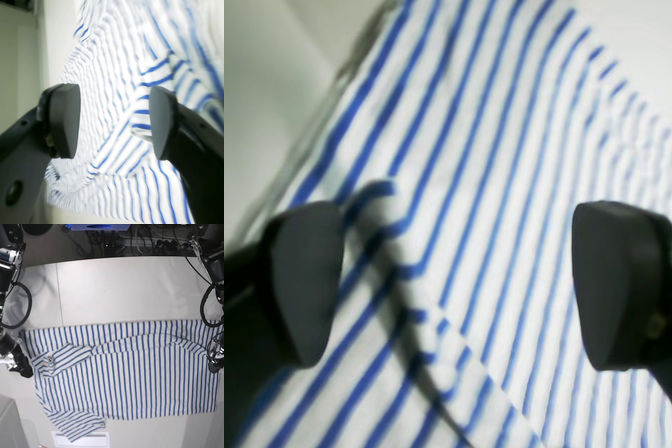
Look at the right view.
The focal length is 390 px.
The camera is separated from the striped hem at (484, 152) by 231 mm.
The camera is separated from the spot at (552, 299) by 232 mm.
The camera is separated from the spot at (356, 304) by 171 mm.
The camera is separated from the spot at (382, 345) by 172 mm.
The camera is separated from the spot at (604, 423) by 230 mm.
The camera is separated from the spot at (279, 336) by 82 mm.
